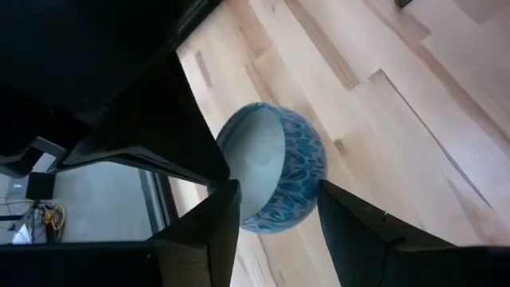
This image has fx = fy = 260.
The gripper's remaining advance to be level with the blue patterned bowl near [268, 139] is 0.6 in.
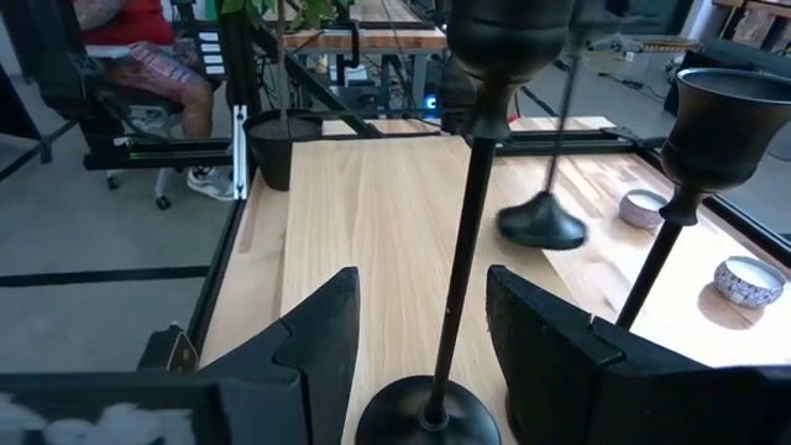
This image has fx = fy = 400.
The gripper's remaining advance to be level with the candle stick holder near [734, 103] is 0.6 in.
